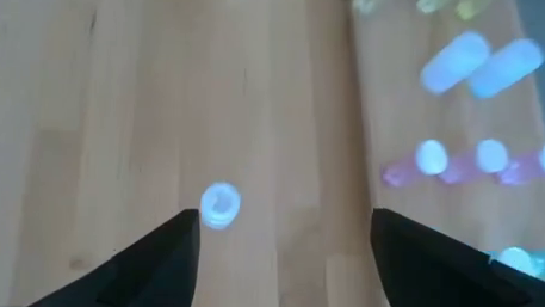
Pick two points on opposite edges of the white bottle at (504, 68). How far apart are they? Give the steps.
True size ≈ 3.3 cm
Opposite edges: (495, 53), (514, 82)
Apparent size = √((514 - 495)² + (82 - 53)²) = 35 px
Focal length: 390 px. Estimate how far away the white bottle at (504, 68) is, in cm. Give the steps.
Depth = focal length · true size / apparent size = 390 · 3.3 / 35 = 36.8 cm
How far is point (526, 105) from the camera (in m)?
0.401
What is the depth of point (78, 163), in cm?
37.2
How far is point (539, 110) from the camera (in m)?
0.402
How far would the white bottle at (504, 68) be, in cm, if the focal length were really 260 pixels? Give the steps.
Depth = focal length · true size / apparent size = 260 · 3.3 / 35 = 24.5 cm
